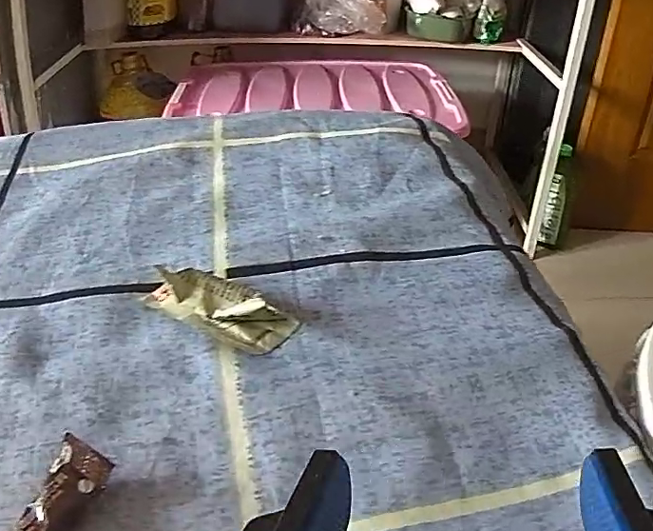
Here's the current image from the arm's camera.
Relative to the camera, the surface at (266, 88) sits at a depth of 108.1 centimeters.
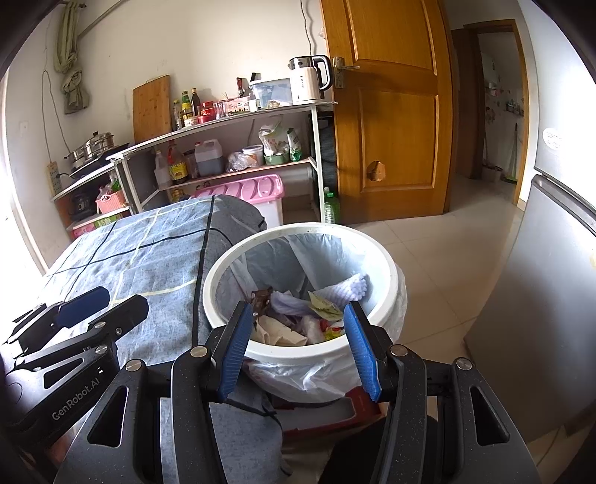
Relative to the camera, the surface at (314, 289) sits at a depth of 40.0 centimeters.
